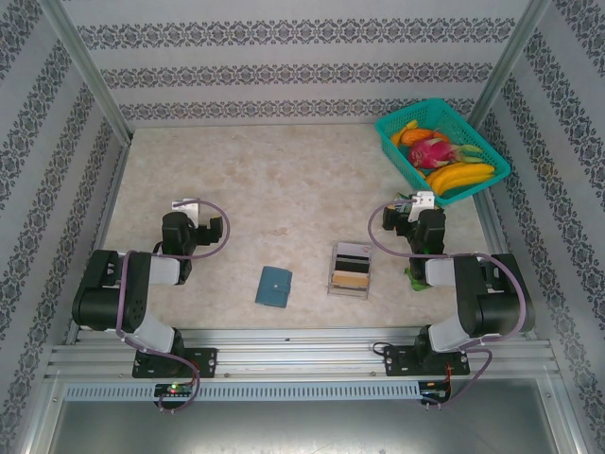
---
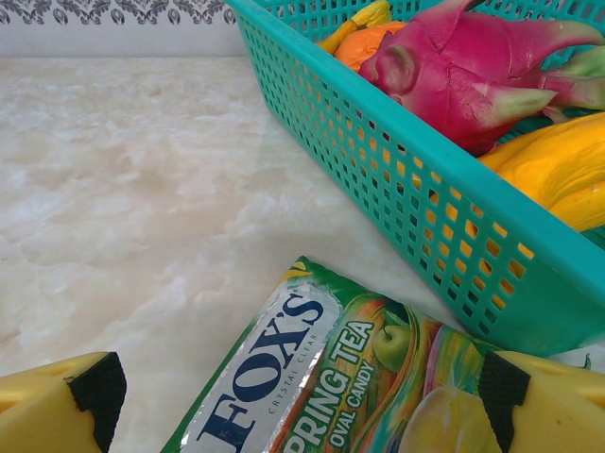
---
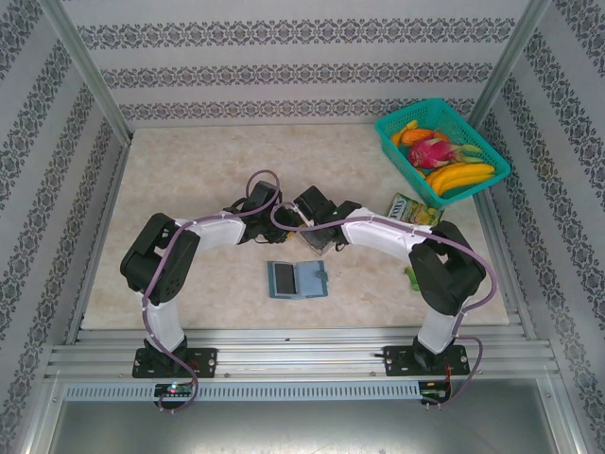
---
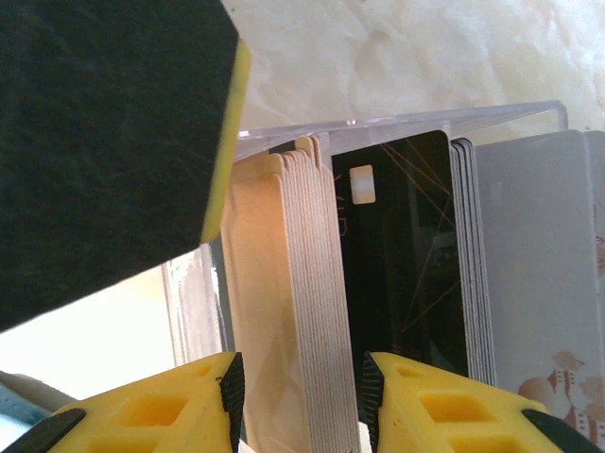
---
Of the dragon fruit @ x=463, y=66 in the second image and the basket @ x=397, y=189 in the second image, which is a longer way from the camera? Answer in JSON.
{"value": "dragon fruit"}

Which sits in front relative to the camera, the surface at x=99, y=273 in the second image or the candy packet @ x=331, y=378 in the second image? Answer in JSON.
{"value": "candy packet @ x=331, y=378 in the second image"}

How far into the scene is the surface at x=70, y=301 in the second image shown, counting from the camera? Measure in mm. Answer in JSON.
{"value_mm": 203}

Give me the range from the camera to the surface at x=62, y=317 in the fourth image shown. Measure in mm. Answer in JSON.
{"value_mm": 131}

